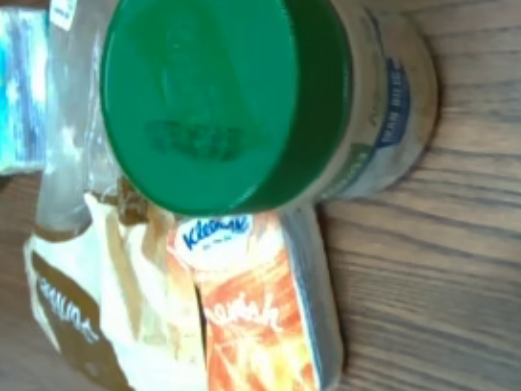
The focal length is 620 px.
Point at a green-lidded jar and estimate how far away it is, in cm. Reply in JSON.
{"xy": [271, 83], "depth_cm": 13.7}
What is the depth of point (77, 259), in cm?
26.0
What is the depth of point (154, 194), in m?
0.163
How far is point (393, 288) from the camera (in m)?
0.219
